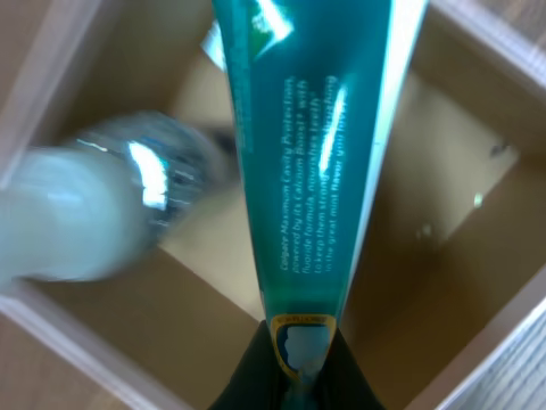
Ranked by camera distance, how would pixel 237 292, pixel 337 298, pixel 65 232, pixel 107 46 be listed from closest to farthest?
pixel 337 298 → pixel 65 232 → pixel 107 46 → pixel 237 292

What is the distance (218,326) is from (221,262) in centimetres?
4.2

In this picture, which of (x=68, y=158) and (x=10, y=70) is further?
(x=10, y=70)

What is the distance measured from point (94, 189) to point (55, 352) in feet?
0.79

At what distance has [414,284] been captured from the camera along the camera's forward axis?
220mm

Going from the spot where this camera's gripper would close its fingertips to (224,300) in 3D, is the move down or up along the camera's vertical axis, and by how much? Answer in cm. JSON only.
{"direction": "down", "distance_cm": 2.9}

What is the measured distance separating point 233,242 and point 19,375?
21.4 cm

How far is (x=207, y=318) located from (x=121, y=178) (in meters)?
0.13

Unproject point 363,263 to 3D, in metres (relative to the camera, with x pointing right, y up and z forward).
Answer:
(0.056, -0.036, 0.224)

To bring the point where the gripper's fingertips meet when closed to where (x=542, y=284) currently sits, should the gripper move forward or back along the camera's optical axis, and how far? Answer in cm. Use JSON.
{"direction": "forward", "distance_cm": 2.2}

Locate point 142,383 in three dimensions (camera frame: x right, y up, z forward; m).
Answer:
(-0.054, -0.074, 0.158)

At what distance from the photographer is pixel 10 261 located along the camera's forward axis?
0.306 ft

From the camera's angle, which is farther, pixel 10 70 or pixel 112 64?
pixel 10 70

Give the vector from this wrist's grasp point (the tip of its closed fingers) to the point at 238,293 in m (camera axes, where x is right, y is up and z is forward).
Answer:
(-0.030, -0.025, 0.154)

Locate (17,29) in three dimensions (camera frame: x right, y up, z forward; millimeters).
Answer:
(-162, 112, 248)

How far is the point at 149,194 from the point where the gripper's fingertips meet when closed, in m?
0.07

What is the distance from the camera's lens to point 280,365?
7.0 centimetres

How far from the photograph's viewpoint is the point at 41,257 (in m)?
0.10

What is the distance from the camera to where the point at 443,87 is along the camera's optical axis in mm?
184

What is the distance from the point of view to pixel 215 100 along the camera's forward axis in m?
0.23

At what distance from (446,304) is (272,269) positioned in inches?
5.56

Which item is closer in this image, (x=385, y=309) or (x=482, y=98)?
(x=482, y=98)

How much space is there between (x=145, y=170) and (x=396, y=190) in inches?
5.62

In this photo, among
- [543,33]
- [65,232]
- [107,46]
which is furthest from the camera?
[543,33]

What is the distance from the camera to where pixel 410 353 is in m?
0.17

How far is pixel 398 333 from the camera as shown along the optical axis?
19.8 cm

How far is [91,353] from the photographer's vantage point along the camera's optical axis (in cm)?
15.8
